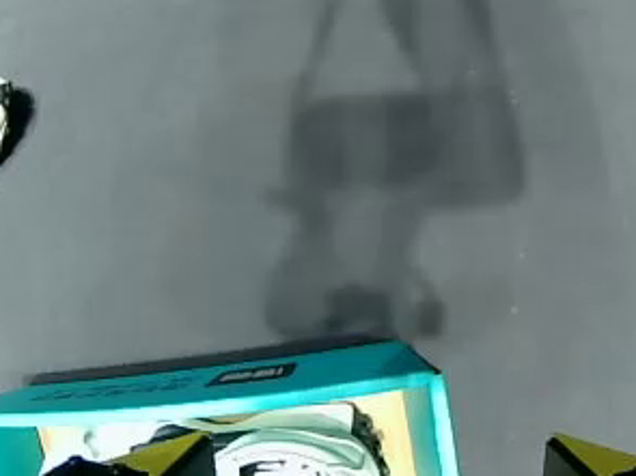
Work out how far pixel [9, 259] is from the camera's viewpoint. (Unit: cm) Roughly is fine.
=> About 38cm.
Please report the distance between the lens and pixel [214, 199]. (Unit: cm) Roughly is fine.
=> About 38cm.
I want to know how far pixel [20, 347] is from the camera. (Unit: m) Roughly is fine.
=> About 0.37m.
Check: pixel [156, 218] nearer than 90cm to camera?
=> Yes.
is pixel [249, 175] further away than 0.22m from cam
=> Yes.
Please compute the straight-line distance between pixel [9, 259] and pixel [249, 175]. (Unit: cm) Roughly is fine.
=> About 27cm.
